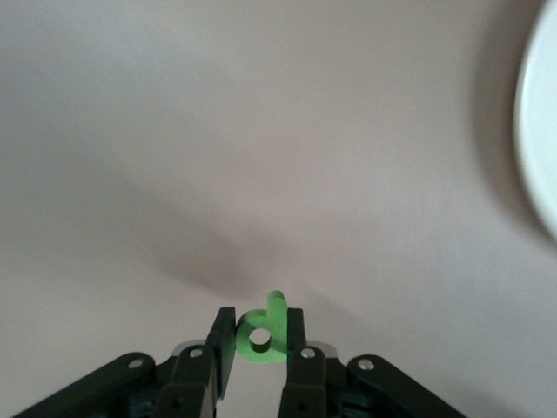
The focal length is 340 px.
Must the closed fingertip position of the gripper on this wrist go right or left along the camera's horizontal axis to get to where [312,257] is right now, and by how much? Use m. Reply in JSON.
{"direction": "right", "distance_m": 0.029}

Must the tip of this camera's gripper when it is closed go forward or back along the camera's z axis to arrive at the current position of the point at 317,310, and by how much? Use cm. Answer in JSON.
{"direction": "forward", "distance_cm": 4.2}

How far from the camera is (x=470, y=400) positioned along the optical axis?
21.7 cm

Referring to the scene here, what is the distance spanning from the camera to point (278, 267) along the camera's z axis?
7.92 inches

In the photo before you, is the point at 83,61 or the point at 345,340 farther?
the point at 345,340

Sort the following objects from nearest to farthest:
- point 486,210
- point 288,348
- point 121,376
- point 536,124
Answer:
point 121,376 → point 288,348 → point 536,124 → point 486,210

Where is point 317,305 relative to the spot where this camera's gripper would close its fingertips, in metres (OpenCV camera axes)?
(0.032, -0.006, 0.041)

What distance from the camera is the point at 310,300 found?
20.5cm

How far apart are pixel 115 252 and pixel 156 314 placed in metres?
0.045

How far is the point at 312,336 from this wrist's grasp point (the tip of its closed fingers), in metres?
0.055

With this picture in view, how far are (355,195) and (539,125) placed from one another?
98mm

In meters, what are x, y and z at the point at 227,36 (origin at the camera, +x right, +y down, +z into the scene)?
(-0.029, -0.094, 0.179)

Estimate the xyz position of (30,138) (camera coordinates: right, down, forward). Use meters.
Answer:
(-0.141, -0.042, 0.188)

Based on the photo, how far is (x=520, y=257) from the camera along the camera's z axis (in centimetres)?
20.0

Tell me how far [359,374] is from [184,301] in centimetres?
13.0

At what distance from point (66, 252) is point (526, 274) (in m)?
0.276

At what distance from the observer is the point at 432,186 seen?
19.3 centimetres

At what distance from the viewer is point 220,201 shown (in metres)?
0.194

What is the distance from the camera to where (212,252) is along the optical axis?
19.9 centimetres

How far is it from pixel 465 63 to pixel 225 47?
12.9 cm

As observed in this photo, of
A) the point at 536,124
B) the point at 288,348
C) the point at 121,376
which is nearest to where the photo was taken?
the point at 121,376

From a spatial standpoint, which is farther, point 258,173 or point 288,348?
point 258,173

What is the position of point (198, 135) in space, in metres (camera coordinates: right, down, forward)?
(-0.046, -0.043, 0.188)

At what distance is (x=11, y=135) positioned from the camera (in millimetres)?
188

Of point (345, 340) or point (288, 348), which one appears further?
point (345, 340)

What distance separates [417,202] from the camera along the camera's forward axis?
194mm

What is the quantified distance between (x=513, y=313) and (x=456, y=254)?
5.5 centimetres
